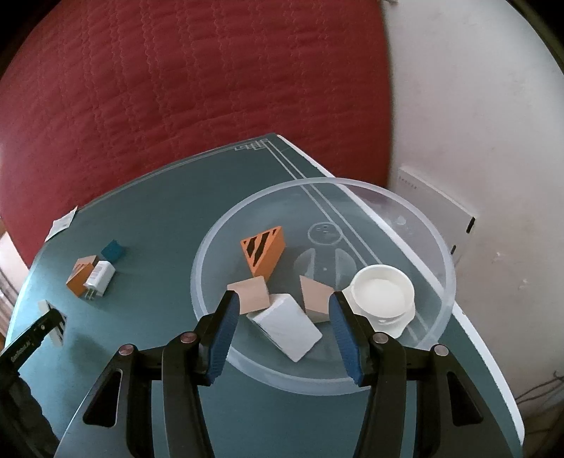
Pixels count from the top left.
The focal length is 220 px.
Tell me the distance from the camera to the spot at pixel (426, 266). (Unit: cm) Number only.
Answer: 16.8
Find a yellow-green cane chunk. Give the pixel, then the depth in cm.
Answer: Yellow-green cane chunk not visible
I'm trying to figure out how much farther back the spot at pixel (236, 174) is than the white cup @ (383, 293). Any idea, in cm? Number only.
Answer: 23.3
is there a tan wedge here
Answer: Yep
